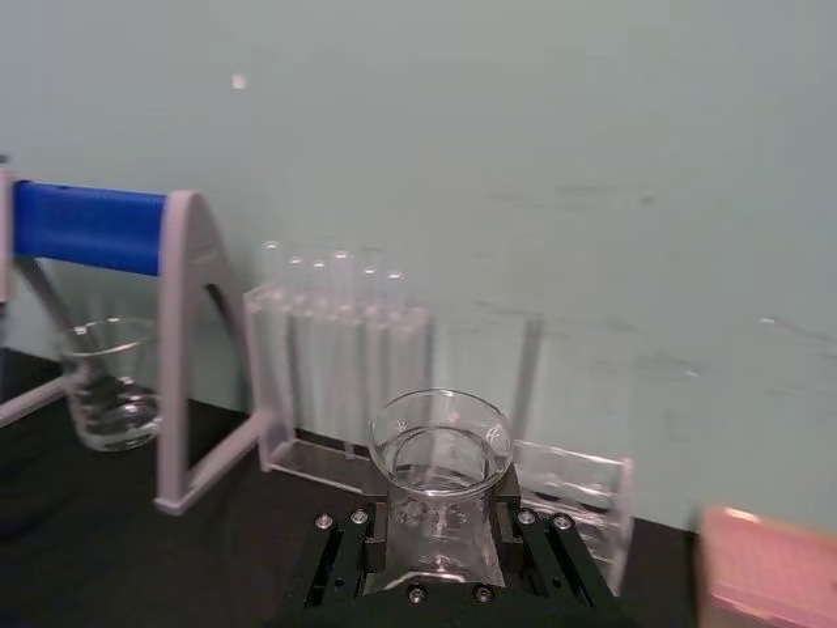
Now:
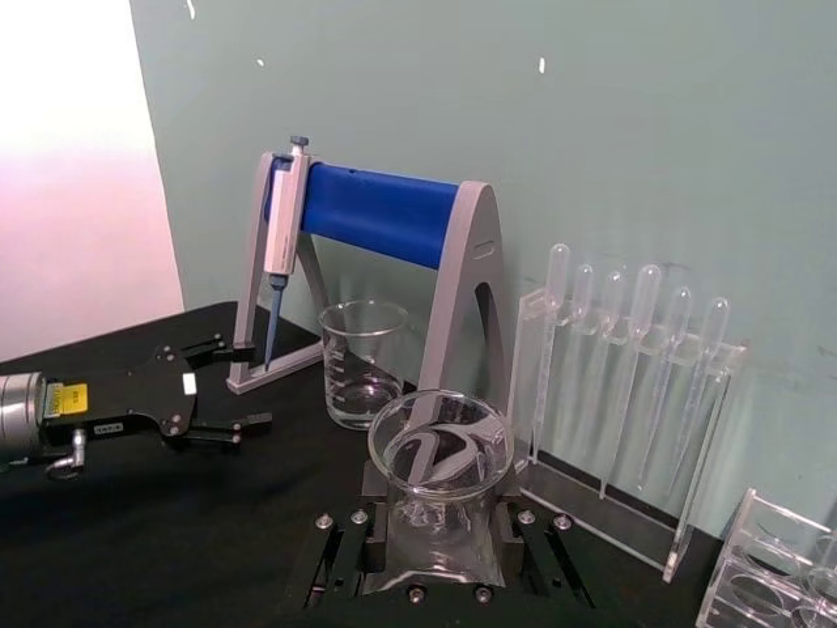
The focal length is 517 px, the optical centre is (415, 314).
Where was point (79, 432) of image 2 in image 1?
out of view
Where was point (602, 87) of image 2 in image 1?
[289, 101]
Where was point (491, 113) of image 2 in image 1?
[201, 125]
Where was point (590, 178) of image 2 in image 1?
[295, 181]
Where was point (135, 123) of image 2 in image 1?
out of view
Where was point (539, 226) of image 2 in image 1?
[263, 227]
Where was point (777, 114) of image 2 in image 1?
[414, 123]
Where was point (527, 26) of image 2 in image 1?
[218, 46]
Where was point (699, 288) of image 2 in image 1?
[392, 266]
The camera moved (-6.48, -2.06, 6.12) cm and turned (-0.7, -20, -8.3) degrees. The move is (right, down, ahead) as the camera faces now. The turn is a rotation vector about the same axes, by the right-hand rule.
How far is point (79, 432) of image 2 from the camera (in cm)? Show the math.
Match in image 1: out of view, so can't triangulate
Estimated depth ≈ 34.3 cm
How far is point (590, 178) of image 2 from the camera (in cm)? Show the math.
Match in image 1: (295, 181)
Lens distortion: small
Without the rotation = (295, 181) rotated by (0.7, 20, 8.3) degrees = (498, 173)
Disparity in x = 498 - 590 = -92 px
Pixels from centre = 498 - 415 = 83 px
Depth = (focal length * move right - pixels from centre * move ahead) / disparity = (517 * (-6.48) - 83 * 6.12) / (-92) = (-3350.16 - 507.96) / (-92) = -3858.12 / (-92) = 41.9 cm
